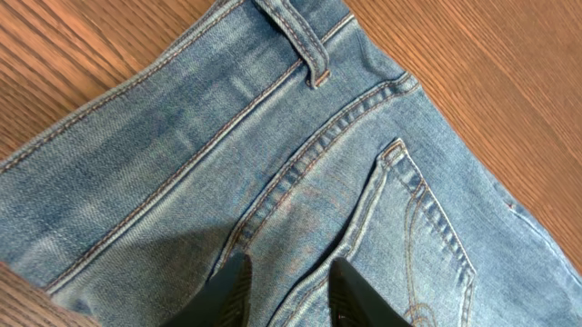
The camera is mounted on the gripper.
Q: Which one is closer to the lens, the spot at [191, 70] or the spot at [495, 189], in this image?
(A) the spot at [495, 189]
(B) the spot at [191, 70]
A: (B)
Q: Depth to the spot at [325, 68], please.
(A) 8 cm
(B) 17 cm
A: (B)
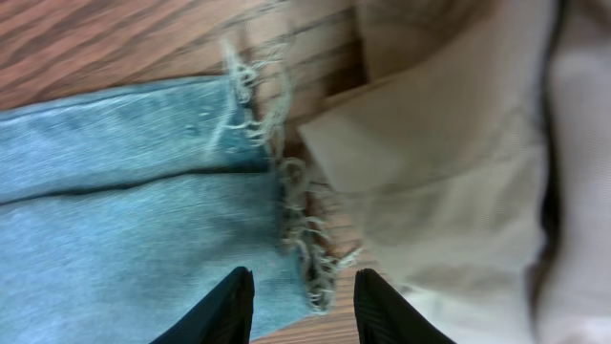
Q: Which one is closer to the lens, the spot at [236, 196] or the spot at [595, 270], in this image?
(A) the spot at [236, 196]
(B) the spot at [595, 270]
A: (B)
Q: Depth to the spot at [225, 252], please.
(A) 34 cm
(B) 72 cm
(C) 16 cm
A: (C)
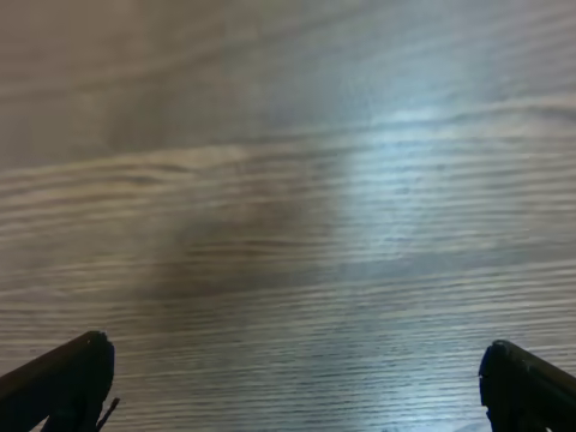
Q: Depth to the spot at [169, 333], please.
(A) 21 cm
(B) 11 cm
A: (A)
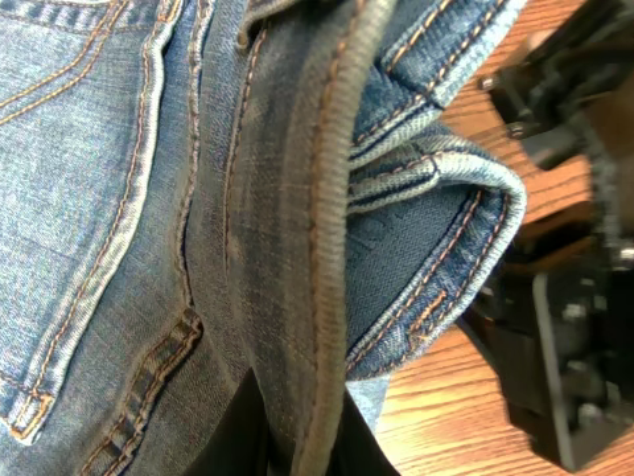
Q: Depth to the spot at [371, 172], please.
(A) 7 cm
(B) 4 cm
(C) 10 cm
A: (C)
